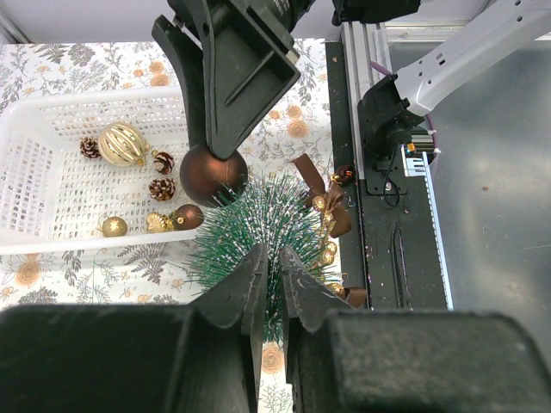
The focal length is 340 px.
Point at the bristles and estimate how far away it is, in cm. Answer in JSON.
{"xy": [259, 219], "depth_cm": 19.8}
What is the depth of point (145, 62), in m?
0.71
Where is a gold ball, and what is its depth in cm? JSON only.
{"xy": [121, 143], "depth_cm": 55.8}
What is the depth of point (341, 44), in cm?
72.5
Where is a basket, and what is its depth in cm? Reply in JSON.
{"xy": [34, 176], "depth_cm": 59.3}
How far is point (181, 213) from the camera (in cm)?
53.5
